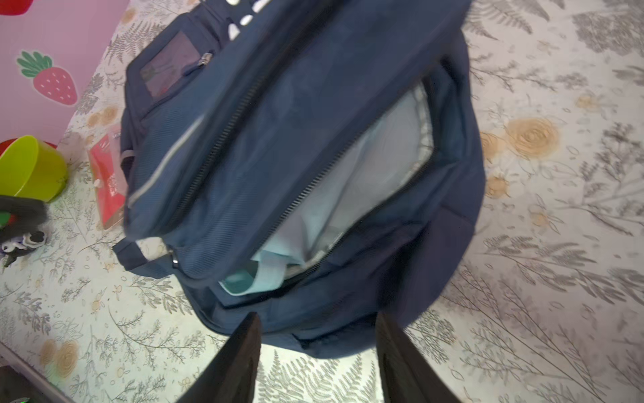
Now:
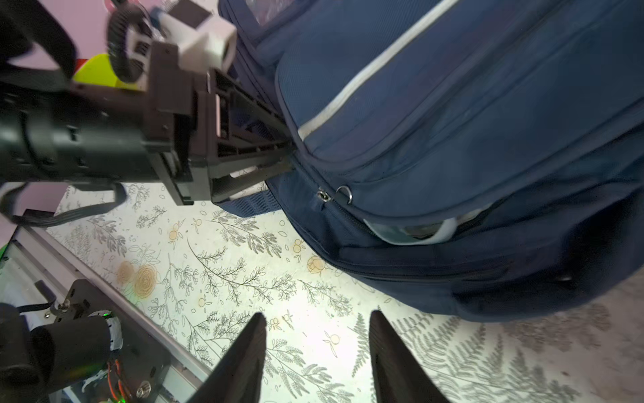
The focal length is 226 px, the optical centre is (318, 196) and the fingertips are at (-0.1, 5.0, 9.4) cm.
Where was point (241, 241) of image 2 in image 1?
[157, 303]
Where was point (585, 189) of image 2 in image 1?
[389, 232]
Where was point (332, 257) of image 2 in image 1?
[206, 318]
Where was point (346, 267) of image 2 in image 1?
[213, 328]
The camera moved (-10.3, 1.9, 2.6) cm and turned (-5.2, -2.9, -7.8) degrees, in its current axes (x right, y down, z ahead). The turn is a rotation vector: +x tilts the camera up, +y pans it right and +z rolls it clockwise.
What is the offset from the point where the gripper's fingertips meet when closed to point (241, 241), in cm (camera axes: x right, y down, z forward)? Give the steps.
Match in image 1: (157, 303)
Lens distortion: small
Corrected for the turn = (157, 303) rotated by (5.2, 2.9, 7.8) degrees = (168, 256)
Disparity in x = 168 − 241 = -73 px
Pixels from centre = 168 − 318 = -150 px
Depth = (focal length × move right − pixels from centre × move ahead) / disparity = (226 × (-10.3) − (-150) × 2.6) / (-73) = (-2327.8 − (-390)) / (-73) = -1937.8 / (-73) = 26.5 cm
Right of the camera ≈ -9.1 cm
Down from the camera ≈ 5.1 cm
Offset = (right, down, depth) − fingertips = (-9.1, 5.1, 26.5) − (-0.1, 5.0, 9.4) = (-9.0, 0.1, 17.1) cm
Would the fingertips close on that exact spot? no
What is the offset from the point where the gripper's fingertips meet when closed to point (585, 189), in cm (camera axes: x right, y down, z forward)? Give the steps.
Match in image 1: (389, 232)
Lens distortion: small
Corrected for the turn = (389, 232) rotated by (5.2, 2.9, 7.8) degrees = (397, 222)
Disparity in x = 397 − 585 = -188 px
Pixels from centre = 397 − 318 = 79 px
Depth = (focal length × move right − pixels from centre × move ahead) / disparity = (226 × (-10.3) − 79 × 2.6) / (-188) = (-2327.8 − 205.4) / (-188) = -2533.2 / (-188) = 13.5 cm
Right of the camera = (x − centre x) × depth / focal length = (585 − 318) × 13.5 / 226 = 15.9 cm
Down from the camera = (y − centre y) × depth / focal length = (189 − 196) × 13.5 / 226 = -0.4 cm
Offset = (right, down, depth) − fingertips = (15.9, -0.4, 13.5) − (-0.1, 5.0, 9.4) = (16.0, -5.4, 4.1) cm
Would the fingertips close on that exact spot? no
